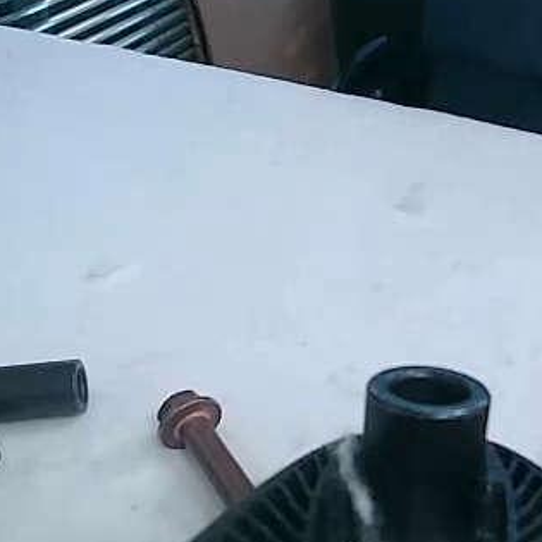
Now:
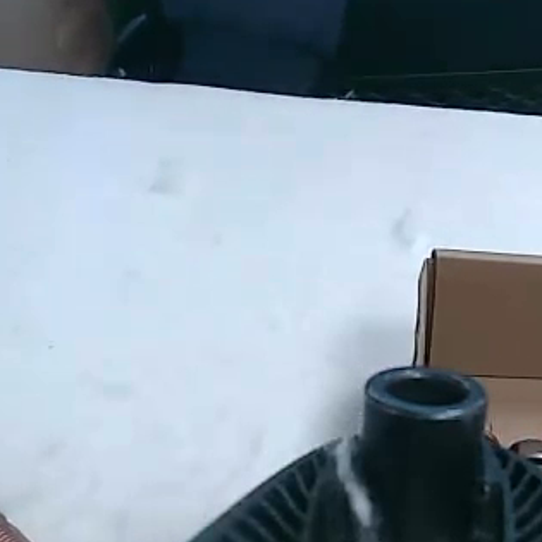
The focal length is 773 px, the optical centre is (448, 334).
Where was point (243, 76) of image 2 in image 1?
[482, 108]
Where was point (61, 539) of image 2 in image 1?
hidden
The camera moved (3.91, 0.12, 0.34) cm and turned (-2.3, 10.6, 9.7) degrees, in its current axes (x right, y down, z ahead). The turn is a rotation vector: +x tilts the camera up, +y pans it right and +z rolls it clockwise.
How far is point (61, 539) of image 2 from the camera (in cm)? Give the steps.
Match in image 1: hidden, so can't triangulate
Depth by eye ≈ 25.1 cm
